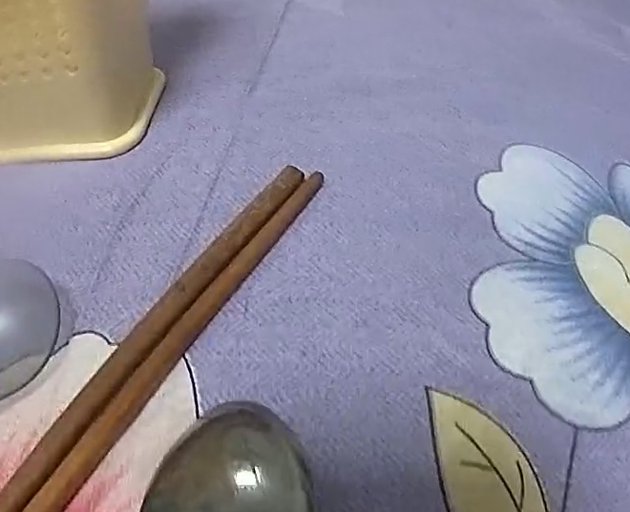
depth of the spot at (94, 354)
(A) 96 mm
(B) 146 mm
B
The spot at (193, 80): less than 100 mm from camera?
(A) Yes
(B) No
B
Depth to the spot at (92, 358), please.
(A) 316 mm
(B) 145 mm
B
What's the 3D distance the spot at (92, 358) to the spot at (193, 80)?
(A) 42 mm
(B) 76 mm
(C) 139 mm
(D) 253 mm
C
